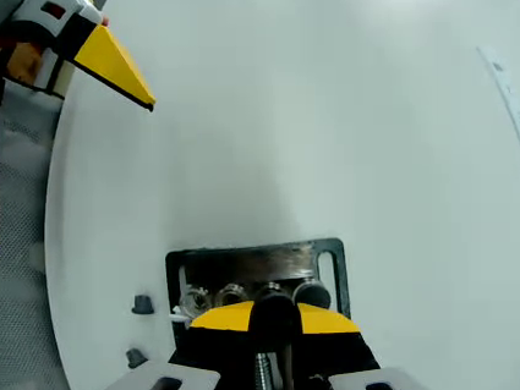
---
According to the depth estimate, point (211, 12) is 10.0 in from the camera.
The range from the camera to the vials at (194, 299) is 5.7 in.
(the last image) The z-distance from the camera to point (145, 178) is 8.4 in.
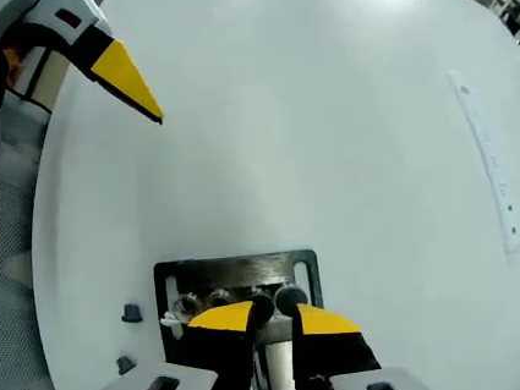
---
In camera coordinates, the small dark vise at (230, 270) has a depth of 6.7 in.
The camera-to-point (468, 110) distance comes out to 11.3 in.
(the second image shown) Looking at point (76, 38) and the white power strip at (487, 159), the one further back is the white power strip at (487, 159).
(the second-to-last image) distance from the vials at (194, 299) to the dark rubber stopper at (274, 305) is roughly 2.2 in
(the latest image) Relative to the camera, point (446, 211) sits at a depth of 9.4 in.
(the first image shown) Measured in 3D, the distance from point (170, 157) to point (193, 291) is 4.8 in.
